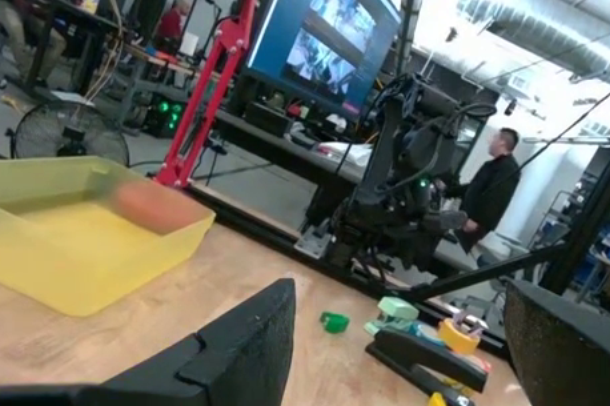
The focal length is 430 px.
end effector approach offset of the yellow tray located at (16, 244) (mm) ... 236
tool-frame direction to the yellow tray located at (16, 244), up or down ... down
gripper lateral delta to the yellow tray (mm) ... left 300
